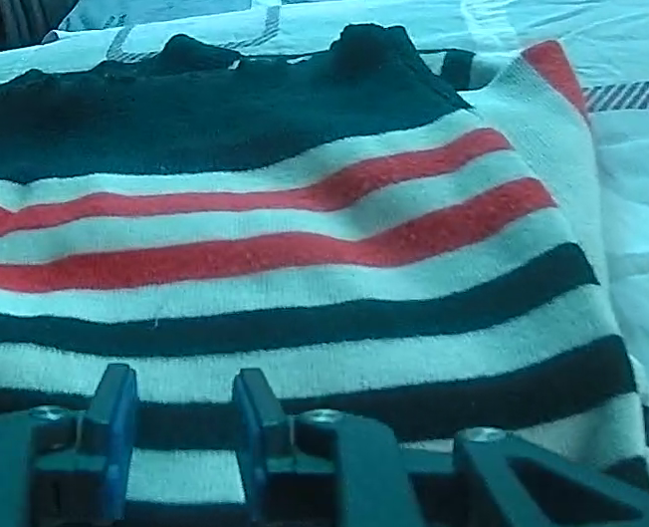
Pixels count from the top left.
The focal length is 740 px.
Q: Verify: point <597, 126> has smaller depth from the camera than point <98, 287>.
A: no
Q: Verify: point <301, 240> has smaller depth from the camera than point <31, 121>.
A: yes
Q: Verify: point <435, 379> has smaller depth from the camera than point <68, 210>.
A: yes
